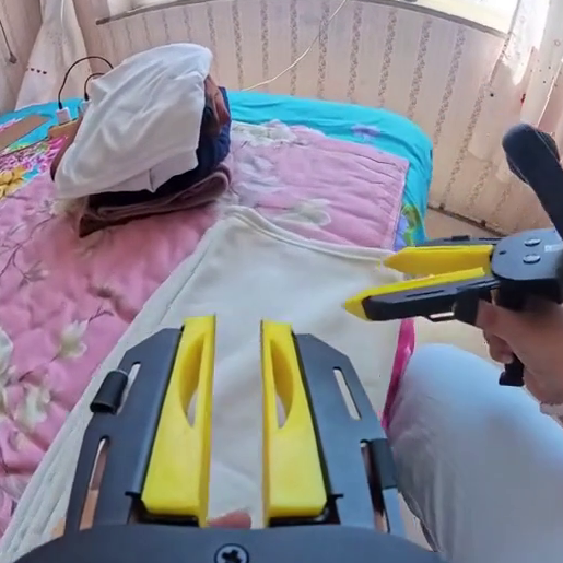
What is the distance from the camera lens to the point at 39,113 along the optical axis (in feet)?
3.586

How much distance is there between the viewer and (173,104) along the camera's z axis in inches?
16.77

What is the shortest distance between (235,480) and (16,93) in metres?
2.329

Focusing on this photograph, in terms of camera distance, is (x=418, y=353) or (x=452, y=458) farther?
(x=418, y=353)

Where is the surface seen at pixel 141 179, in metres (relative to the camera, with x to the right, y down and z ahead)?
(-0.228, -0.175, 0.470)

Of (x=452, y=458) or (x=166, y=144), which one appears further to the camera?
(x=166, y=144)

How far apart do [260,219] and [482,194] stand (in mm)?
1630

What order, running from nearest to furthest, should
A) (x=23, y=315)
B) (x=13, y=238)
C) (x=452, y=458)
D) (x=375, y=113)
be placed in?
(x=452, y=458) < (x=23, y=315) < (x=13, y=238) < (x=375, y=113)

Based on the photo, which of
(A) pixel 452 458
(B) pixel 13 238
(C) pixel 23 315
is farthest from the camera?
(B) pixel 13 238

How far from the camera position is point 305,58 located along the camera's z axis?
1323 millimetres

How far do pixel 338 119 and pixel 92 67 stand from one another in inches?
70.00

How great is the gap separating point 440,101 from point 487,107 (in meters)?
0.240

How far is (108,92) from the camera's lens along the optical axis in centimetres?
51.0

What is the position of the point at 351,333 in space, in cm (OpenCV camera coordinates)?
(8.9, 6.5, 38.4)

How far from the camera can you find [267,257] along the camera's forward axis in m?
0.461

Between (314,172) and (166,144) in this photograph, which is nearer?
(166,144)

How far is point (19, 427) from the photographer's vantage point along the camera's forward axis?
0.887 feet

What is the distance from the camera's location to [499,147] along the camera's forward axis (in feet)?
4.298

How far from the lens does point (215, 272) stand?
0.438m

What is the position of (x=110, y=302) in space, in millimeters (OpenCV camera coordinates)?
(-245, 26, 402)

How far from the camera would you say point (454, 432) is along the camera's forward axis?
296 mm

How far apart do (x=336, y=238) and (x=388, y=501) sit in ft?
1.499

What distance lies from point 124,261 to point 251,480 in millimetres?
377
